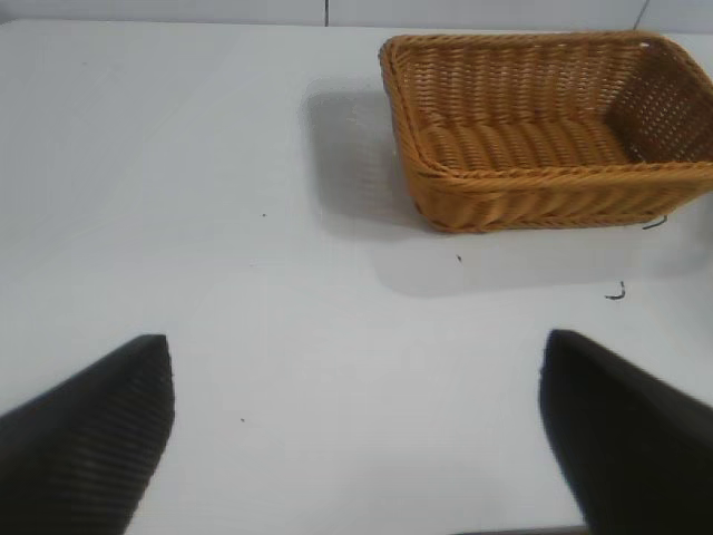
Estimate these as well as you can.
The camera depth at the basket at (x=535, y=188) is 41 cm.
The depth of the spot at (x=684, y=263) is 48 cm.
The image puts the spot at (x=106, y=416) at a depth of 10 cm.
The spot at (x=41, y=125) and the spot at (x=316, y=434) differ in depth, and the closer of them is the spot at (x=316, y=434).
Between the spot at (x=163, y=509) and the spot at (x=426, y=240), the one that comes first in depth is the spot at (x=163, y=509).
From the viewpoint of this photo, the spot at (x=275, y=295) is 43 cm away.
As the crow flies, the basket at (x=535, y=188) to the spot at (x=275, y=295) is 20 cm.
